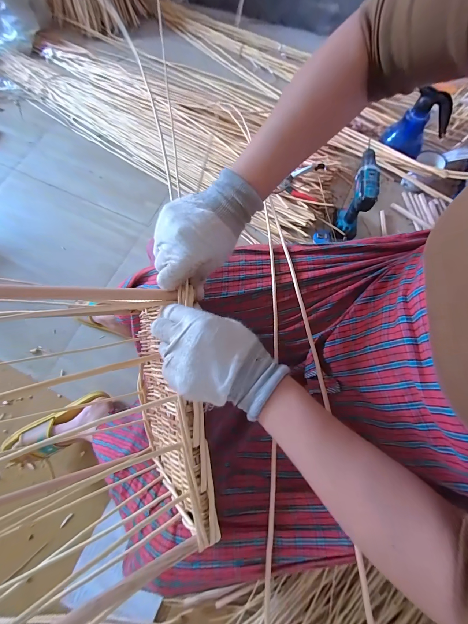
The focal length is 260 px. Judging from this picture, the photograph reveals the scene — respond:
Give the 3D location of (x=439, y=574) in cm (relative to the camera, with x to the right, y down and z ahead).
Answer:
(14.4, 18.4, 18.2)

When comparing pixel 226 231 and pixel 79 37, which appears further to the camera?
pixel 79 37

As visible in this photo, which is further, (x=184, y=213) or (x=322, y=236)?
(x=322, y=236)

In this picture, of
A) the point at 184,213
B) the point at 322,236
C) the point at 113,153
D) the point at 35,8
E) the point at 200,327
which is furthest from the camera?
the point at 35,8

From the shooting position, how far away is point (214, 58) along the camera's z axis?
109.7 cm

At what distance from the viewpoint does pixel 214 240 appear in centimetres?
28.8

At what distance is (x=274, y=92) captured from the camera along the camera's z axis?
3.367 ft

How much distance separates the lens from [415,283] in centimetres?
30.4

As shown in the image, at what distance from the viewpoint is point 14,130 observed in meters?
1.006

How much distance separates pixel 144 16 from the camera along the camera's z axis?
117.7 centimetres

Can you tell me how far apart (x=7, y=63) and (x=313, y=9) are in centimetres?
127.7

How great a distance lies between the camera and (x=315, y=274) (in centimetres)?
39.4

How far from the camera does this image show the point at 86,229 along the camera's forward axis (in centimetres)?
91.2

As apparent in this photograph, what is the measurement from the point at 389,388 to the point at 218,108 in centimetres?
113.3

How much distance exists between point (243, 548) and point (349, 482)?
19.9cm

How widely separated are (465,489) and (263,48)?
5.067 feet

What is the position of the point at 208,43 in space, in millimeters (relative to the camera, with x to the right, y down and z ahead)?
(-108, -1139, 1102)

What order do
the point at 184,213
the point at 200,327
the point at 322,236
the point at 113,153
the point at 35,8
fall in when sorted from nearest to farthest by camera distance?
the point at 200,327 → the point at 184,213 → the point at 322,236 → the point at 113,153 → the point at 35,8

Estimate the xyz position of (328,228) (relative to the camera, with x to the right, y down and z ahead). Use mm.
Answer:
(320, -284, 880)

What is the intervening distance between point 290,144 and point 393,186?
0.860 metres

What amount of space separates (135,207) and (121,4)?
0.983m

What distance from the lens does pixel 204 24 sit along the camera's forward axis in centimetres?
111.1

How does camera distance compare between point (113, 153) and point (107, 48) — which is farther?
point (107, 48)
